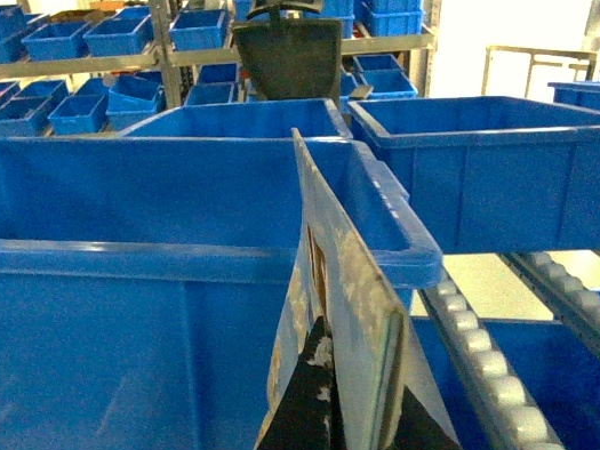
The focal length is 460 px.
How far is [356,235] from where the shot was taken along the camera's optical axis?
8.7 centimetres

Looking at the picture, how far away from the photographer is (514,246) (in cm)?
63.5

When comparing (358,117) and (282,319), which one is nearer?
(282,319)

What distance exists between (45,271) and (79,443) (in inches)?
5.25

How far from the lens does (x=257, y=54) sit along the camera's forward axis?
1877mm

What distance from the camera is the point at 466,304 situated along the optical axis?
527mm

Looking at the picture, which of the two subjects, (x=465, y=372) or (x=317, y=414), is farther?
(x=465, y=372)

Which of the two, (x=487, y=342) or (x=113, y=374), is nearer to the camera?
(x=113, y=374)

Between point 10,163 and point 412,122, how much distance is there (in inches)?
28.04

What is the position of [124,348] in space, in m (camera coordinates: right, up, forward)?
(-0.100, -0.071, 0.259)

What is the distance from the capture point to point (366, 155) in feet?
1.509

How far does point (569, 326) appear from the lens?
528 mm

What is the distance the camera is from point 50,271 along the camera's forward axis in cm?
23.3

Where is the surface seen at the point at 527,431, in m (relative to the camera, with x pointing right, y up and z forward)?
(0.166, -0.152, 0.337)

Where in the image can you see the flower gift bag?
[345,276]

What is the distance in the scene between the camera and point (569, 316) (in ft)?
1.711

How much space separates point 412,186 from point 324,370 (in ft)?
1.781
